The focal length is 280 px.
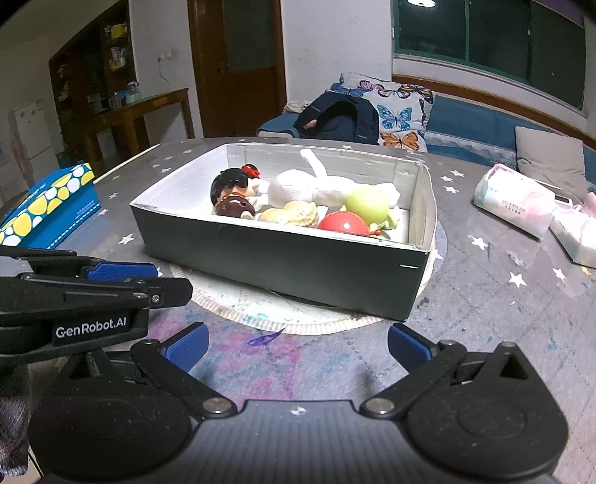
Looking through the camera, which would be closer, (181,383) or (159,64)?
(181,383)

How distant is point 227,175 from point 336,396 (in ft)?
0.840

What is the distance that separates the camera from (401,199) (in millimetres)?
330

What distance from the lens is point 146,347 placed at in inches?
3.18

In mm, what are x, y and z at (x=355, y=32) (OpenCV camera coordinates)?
(393, -1557, 1409)

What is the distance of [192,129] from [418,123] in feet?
6.575

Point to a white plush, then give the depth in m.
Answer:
(317, 188), 0.309 m

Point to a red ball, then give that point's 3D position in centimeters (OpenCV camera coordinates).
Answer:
[344,223], at (3.9, -3.1, 23.6)

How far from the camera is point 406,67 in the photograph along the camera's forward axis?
175.0cm

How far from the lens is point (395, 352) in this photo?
0.411ft

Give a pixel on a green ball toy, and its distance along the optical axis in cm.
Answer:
(367, 205), 26.8 cm

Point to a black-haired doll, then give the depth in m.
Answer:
[229, 190], 0.298 m

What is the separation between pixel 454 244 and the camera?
0.929 ft

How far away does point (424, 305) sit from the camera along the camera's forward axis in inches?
8.73

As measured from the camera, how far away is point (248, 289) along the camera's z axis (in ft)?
0.820

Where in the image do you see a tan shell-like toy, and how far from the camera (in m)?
(294,214), 0.270 m

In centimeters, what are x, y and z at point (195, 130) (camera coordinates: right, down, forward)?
(-98.3, -122.0, 231.6)

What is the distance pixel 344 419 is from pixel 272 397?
133 mm

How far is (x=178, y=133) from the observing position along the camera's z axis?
239.0 centimetres

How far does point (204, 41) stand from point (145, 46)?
73.3 cm

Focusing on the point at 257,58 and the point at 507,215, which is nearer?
the point at 507,215
